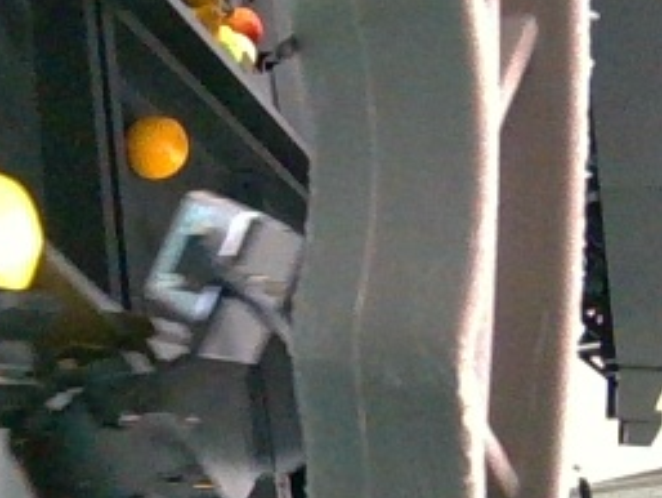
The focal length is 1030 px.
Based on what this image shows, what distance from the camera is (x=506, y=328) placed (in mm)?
65

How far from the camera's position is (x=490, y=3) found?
2.35 inches

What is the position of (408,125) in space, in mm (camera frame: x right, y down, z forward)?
(4, -7, 60)

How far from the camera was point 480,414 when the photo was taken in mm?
60

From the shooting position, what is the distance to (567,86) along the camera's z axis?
0.212 ft

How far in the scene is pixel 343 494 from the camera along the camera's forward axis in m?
0.06

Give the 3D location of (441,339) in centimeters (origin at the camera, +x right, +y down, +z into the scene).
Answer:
(0.6, 0.5, 5.8)

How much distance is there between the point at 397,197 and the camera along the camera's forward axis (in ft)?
0.20

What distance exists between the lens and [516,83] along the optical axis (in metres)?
0.06

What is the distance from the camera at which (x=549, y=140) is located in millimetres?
65

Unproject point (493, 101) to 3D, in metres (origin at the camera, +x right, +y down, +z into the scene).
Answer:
(0.009, -0.008, 0.059)

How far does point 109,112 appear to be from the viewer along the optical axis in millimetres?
1097
